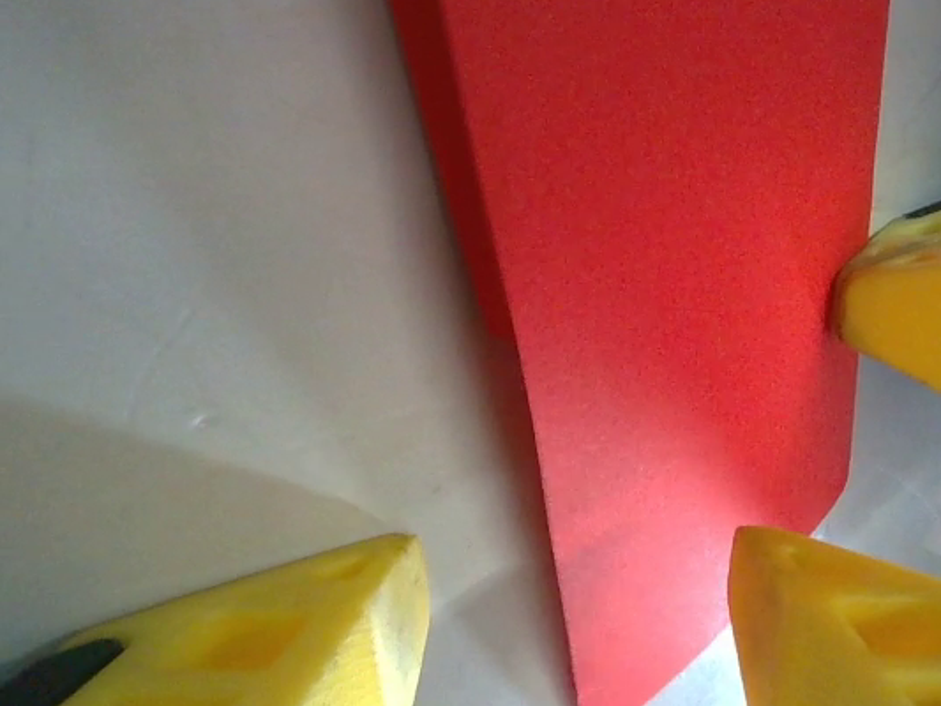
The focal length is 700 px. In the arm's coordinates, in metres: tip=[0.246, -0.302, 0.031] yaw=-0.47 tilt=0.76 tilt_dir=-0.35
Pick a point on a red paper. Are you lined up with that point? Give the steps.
Red paper: at (643, 62)
Where the gripper would land if lowered straight down: (509, 514)
Gap right in the picture: about 0.017 m
Gap up in the picture: about 0.063 m
Picture right, in the arm's axes = (cos(yaw), sin(yaw)) = (cos(-0.47), sin(-0.47)) = (0.892, -0.453)
Picture up, in the arm's axes = (-sin(yaw), cos(yaw)) = (0.453, 0.892)
Move = gap right * picture right + gap up * picture up = 0.017 * (0.892, -0.453) + 0.063 * (0.453, 0.892) = (0.044, 0.048) m
Target = tip + move = (0.246, -0.302) + (0.044, 0.048) = (0.290, -0.254) m
Distance to move = sqrt(0.044^2 + 0.048^2) = 0.065 m
Lined up (within 0.02 m)? 0.065 >= 0.02, so no
